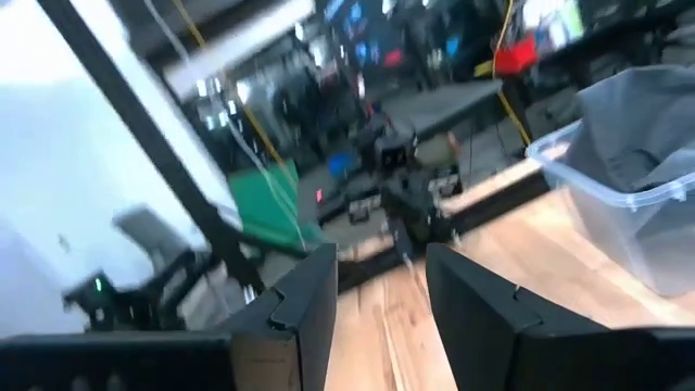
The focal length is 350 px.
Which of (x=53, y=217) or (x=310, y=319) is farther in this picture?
(x=53, y=217)

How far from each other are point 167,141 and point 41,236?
7.433 ft

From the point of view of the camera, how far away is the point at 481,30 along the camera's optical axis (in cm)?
299.6

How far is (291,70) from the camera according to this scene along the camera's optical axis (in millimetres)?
3197

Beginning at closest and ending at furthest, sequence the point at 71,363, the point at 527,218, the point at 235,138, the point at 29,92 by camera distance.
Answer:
the point at 71,363, the point at 527,218, the point at 29,92, the point at 235,138

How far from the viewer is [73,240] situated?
7.711 ft

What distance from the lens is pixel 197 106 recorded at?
3.230 m

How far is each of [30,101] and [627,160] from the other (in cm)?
330.9

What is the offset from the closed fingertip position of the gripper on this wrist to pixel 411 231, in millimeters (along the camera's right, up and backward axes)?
(105, -55, -618)

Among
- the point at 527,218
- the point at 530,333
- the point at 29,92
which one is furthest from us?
the point at 29,92

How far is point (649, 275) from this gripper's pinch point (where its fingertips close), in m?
0.440

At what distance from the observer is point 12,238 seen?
6.824ft

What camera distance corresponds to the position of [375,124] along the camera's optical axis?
59.7 cm

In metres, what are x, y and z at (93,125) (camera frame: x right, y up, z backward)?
(-2.051, 0.557, -2.733)

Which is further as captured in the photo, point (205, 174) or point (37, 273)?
point (205, 174)

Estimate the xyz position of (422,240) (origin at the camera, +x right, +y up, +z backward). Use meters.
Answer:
(0.139, -0.090, -0.720)

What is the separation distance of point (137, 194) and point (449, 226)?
9.543 feet

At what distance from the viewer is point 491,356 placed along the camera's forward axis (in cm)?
6.7

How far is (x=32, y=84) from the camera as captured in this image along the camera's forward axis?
2453 mm

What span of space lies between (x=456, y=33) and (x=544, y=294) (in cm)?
303.4

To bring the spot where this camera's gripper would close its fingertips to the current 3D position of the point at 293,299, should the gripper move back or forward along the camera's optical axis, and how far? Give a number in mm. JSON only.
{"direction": "back", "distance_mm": 40}

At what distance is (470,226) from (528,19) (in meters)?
2.547

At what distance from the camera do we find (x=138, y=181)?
2895mm

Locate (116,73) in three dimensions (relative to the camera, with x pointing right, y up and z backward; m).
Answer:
(-0.426, 0.220, -0.621)

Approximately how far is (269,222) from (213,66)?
162.3cm

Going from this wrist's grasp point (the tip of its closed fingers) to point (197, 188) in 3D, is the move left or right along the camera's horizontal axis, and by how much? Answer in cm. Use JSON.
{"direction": "left", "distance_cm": 31.8}

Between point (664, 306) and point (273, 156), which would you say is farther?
point (273, 156)
